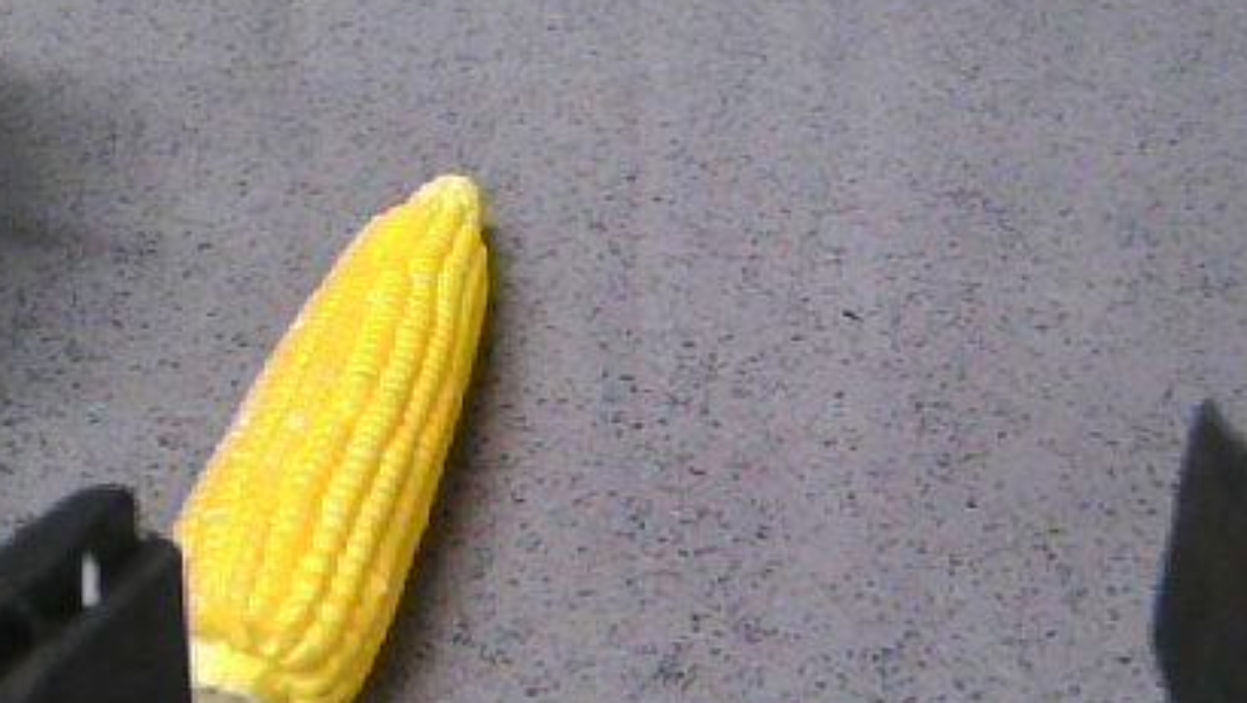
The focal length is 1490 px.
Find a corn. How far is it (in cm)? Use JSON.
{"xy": [302, 512], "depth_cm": 31.8}
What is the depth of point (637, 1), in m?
0.593
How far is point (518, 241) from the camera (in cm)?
46.9
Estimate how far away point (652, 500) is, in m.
0.384
